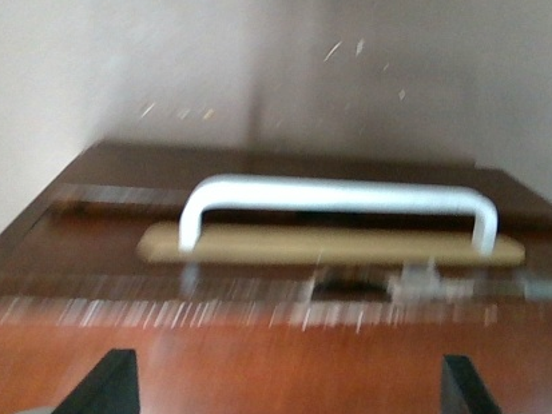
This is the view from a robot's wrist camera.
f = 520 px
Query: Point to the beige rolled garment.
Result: Not in the image.
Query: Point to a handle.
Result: (x=337, y=199)
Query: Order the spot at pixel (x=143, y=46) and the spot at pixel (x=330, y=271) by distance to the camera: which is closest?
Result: spot at pixel (x=330, y=271)
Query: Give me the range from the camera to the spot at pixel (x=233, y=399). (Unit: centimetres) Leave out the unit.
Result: 23.7
